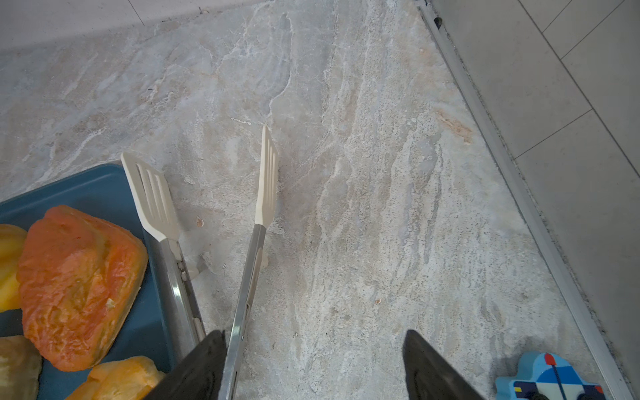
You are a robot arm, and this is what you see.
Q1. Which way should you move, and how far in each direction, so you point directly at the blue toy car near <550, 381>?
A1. 0.199m to the right, then 0.106m down

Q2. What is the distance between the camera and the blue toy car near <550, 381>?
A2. 0.182m

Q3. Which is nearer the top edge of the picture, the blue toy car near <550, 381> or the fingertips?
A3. the fingertips

